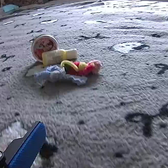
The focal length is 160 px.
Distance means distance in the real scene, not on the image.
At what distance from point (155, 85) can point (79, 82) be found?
0.13 m

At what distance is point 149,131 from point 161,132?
0.01 m

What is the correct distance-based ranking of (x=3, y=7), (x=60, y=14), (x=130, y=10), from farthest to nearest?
(x=3, y=7) → (x=60, y=14) → (x=130, y=10)

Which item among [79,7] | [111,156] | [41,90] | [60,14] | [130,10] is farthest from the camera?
[79,7]

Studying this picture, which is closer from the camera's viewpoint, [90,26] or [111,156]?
[111,156]

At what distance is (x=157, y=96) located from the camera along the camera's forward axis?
0.22 metres

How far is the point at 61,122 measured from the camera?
210mm

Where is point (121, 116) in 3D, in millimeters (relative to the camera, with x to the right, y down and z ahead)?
(49, 44, 203)

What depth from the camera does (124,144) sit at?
0.17 metres

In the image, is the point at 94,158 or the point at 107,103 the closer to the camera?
the point at 94,158

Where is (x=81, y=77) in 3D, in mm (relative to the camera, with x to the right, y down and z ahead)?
(-5, -12, 295)

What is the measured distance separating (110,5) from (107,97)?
3.195 feet

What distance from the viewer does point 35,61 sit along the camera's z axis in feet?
1.26

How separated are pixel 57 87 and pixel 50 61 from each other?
0.09 metres

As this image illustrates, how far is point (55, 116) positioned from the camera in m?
0.22

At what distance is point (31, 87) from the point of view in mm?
294

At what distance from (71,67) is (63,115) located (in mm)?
109

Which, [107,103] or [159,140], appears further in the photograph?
[107,103]

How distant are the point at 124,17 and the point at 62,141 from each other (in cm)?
63.6

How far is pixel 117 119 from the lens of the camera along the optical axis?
0.20m

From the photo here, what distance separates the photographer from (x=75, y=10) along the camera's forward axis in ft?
2.91

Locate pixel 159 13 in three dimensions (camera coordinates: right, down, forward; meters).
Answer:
(0.379, -0.366, 0.678)

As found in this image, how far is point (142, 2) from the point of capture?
111.2 cm
